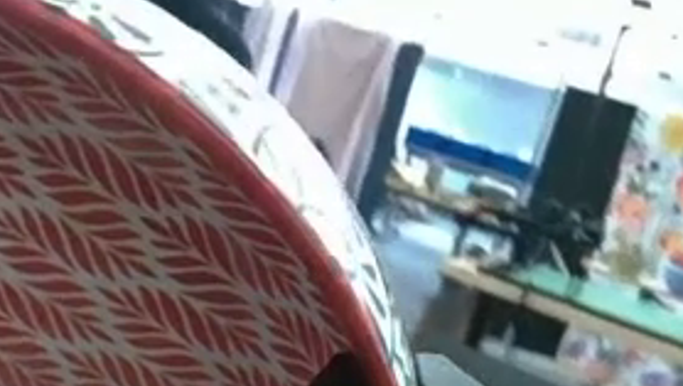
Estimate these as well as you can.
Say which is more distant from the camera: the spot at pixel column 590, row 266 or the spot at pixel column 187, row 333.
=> The spot at pixel column 590, row 266.
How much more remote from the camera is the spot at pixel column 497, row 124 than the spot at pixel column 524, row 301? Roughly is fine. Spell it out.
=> Forty-two centimetres.
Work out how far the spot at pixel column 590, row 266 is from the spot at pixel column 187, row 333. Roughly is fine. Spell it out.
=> One hundred sixty-four centimetres.
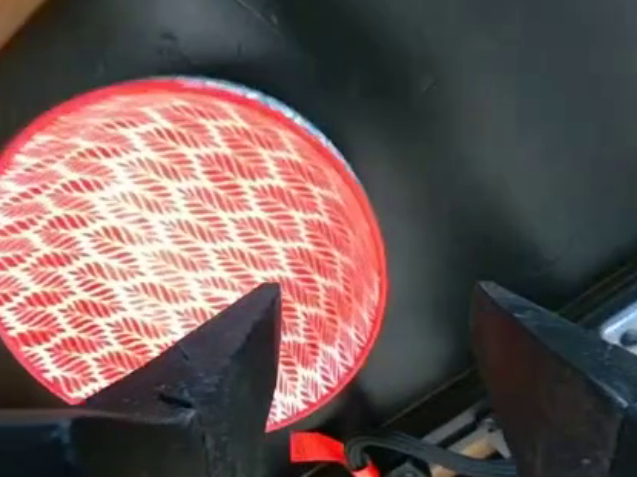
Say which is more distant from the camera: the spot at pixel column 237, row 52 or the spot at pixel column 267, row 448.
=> The spot at pixel column 267, row 448.
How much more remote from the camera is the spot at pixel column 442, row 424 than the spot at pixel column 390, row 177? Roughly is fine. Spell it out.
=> Three centimetres.
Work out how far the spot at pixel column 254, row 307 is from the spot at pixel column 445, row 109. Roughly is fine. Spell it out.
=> Thirteen centimetres.
